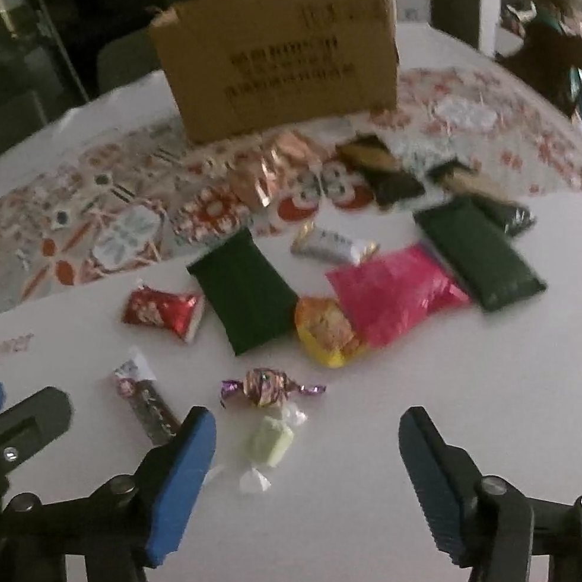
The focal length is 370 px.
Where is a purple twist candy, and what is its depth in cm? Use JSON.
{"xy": [270, 385], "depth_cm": 18.7}
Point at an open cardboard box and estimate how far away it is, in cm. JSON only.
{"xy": [285, 63], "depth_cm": 29.1}
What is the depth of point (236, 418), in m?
0.19
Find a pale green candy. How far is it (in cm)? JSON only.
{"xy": [270, 440], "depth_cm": 17.9}
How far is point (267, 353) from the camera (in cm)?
21.3
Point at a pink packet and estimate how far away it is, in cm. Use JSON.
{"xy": [394, 292], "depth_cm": 19.5}
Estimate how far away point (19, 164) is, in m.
0.52
